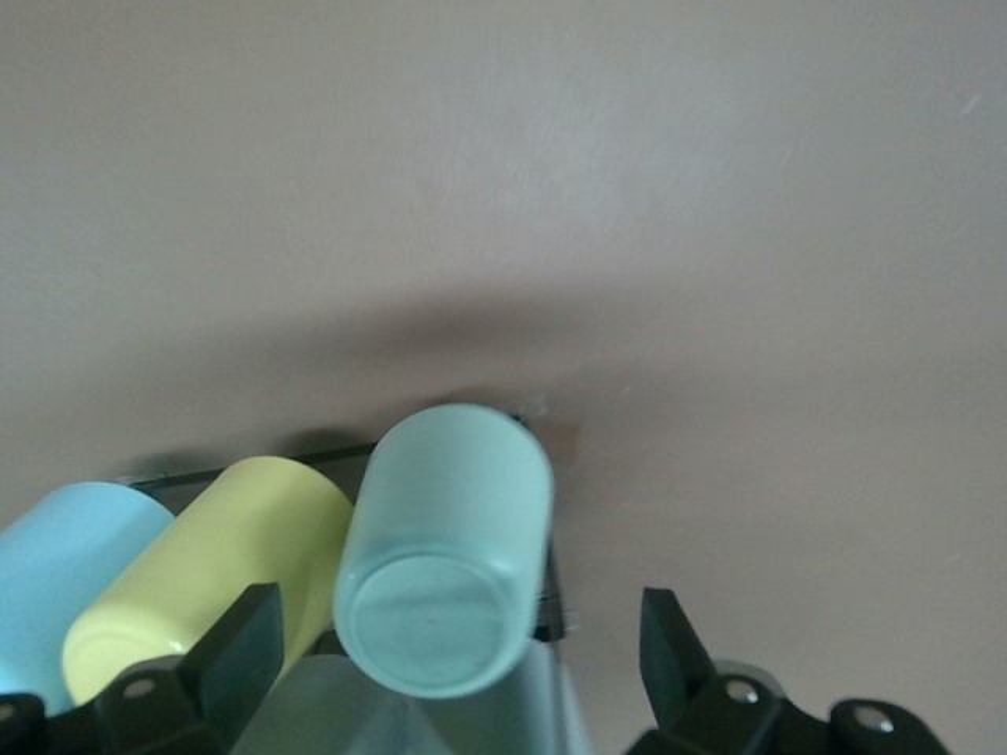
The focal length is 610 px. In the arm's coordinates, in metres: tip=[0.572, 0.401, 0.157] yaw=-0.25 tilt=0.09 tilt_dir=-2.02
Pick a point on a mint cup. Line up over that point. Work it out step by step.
Mint cup: pixel (450, 549)
Where the gripper would land: (468, 595)
Error right in the image ≈ -0.004 m
Error up in the image ≈ 0.013 m
Image right, in the arm's axes = (cos(yaw), sin(yaw)) = (cos(-0.25), sin(-0.25)) = (0.969, -0.247)
Image up, in the arm's axes = (-sin(yaw), cos(yaw)) = (0.247, 0.969)
Move = error right × image right + error up × image up = -0.004 × (0.969, -0.247) + 0.013 × (0.247, 0.969) = (-0.001, 0.014) m
Goal = tip + move = (0.572, 0.401) + (-0.001, 0.014) = (0.571, 0.415) m
Distance to move = √((-0.001)² + 0.014²) = 0.014 m
Already lined up (within 0.02 m)? 0.014 < 0.02, so yes
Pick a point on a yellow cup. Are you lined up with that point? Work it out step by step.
Yellow cup: pixel (221, 560)
Where the gripper would land: (468, 595)
Error right in the image ≈ -0.083 m
Error up in the image ≈ -0.006 m (as if seen from straight overhead; perspective puts the point's pixel above the landing spot)
Image right, in the arm's axes = (cos(yaw), sin(yaw)) = (cos(-0.25), sin(-0.25)) = (0.969, -0.247)
Image up, in the arm's axes = (-sin(yaw), cos(yaw)) = (0.247, 0.969)
Move = error right × image right + error up × image up = -0.083 × (0.969, -0.247) + (-0.006) × (0.247, 0.969) = (-0.082, 0.015) m
Goal = tip + move = (0.572, 0.401) + (-0.082, 0.015) = (0.490, 0.416) m
Distance to move = √((-0.082)² + 0.015²) = 0.083 m
Lined up (within 0.02 m)? 0.083 ≥ 0.02, so no
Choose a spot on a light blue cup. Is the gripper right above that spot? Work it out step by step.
Light blue cup: pixel (71, 549)
Where the gripper would land: (468, 595)
Error right in the image ≈ -0.148 m
Error up in the image ≈ -0.012 m (as if seen from straight overhead; perspective puts the point's pixel above the landing spot)
Image right, in the arm's axes = (cos(yaw), sin(yaw)) = (cos(-0.25), sin(-0.25)) = (0.969, -0.247)
Image up, in the arm's axes = (-sin(yaw), cos(yaw)) = (0.247, 0.969)
Move = error right × image right + error up × image up = -0.148 × (0.969, -0.247) + (-0.012) × (0.247, 0.969) = (-0.146, 0.025) m
Goal = tip + move = (0.572, 0.401) + (-0.146, 0.025) = (0.426, 0.426) m
Distance to move = √((-0.146)² + 0.025²) = 0.148 m
Lined up (within 0.02 m)? 0.148 ≥ 0.02, so no
